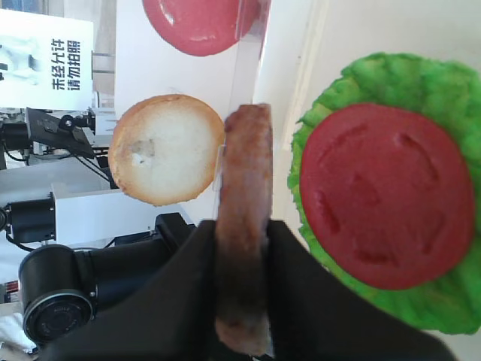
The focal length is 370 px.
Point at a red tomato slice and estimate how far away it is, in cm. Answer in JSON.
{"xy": [388, 195], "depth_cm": 15.5}
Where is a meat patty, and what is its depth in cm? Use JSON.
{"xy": [246, 191], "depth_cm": 9.9}
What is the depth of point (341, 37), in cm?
20.8
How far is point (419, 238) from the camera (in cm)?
14.5
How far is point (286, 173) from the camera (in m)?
0.259
